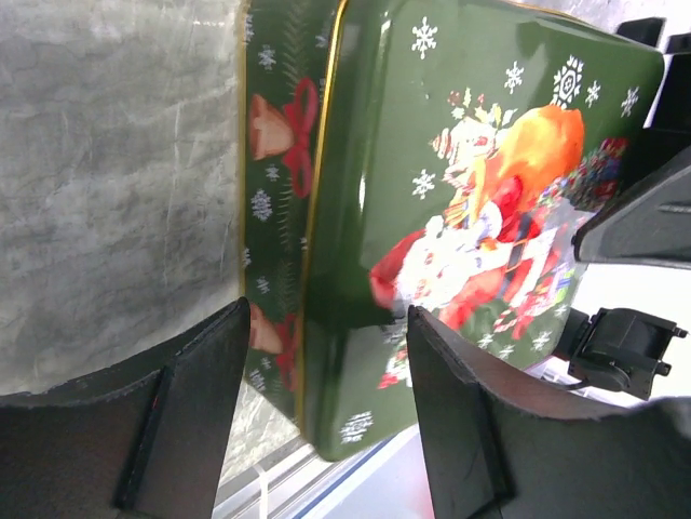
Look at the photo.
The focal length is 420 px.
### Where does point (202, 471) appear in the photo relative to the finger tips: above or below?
Below.

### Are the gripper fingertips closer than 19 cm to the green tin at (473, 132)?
Yes.

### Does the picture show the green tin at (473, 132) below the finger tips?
No.

